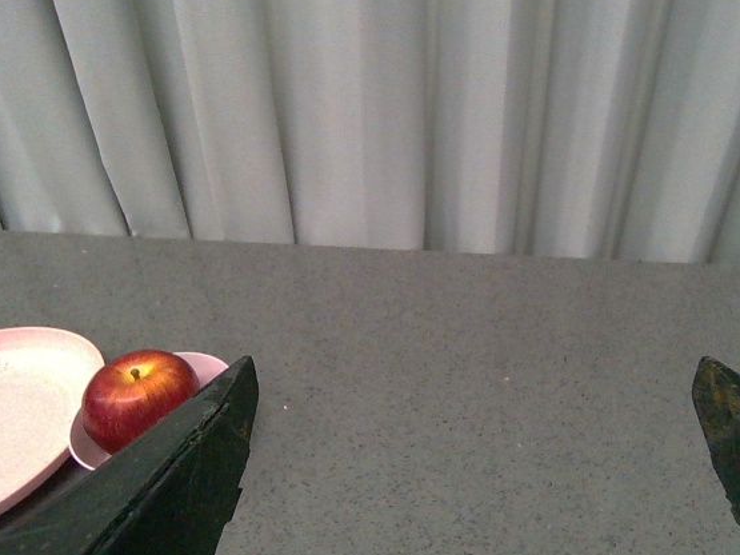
how far forward along the tool axis is the apple relative to the finger tips
(1) 13.0 in
(2) 8.0 in
-> (2) 8.0 in
How far above or below the gripper's pointing line does the apple sit in the in-hand camera?
(1) down by 8.2 in
(2) up by 8.2 in
-> (1) down by 8.2 in
gripper to the apple: go left or go right?
(1) left
(2) right
-> (1) left
